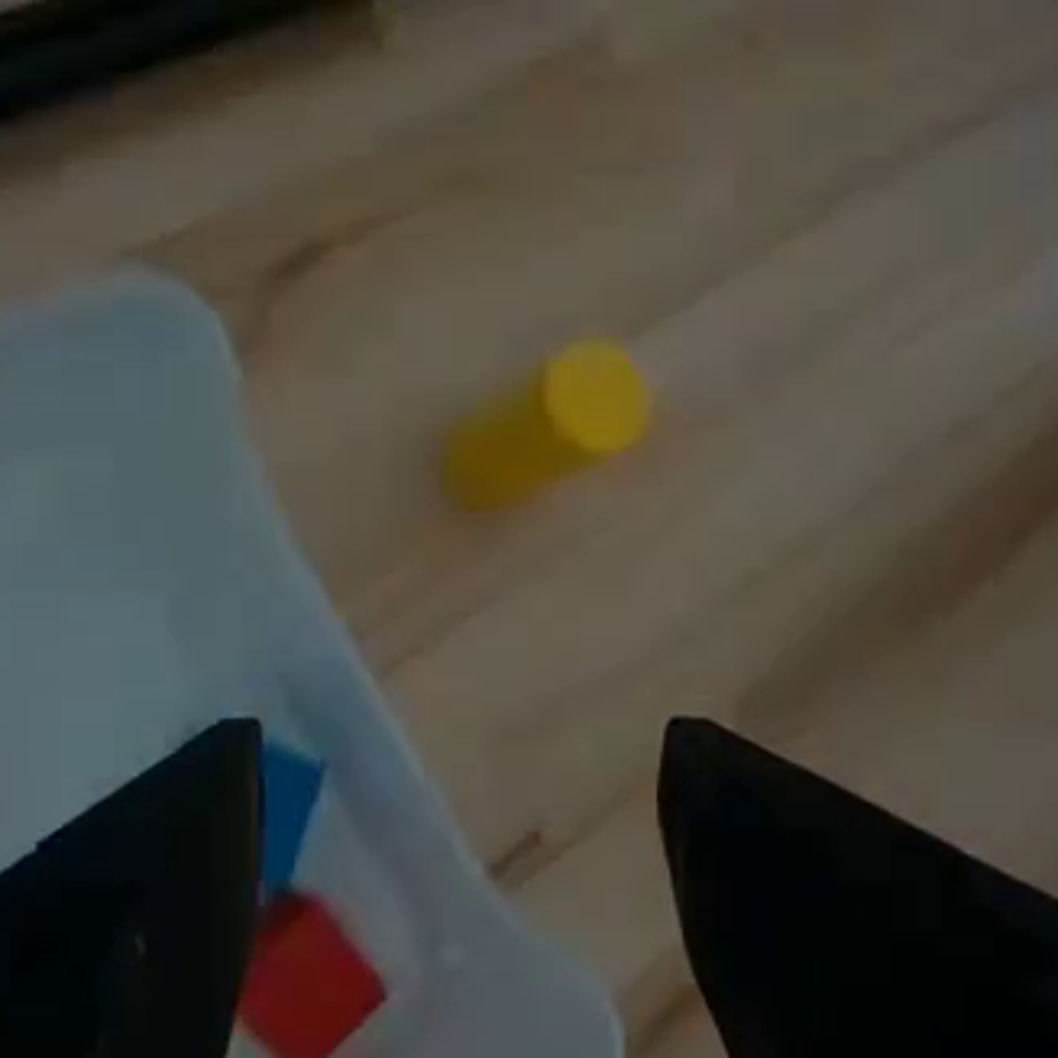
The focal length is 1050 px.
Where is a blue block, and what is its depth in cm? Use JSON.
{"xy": [289, 771], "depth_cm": 24.0}
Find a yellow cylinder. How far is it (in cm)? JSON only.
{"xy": [571, 422], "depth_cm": 25.8}
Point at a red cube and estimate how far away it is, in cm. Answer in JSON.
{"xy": [312, 981], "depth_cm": 23.6}
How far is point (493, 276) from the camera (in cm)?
32.6
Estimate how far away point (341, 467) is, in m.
0.298
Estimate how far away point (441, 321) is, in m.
0.317
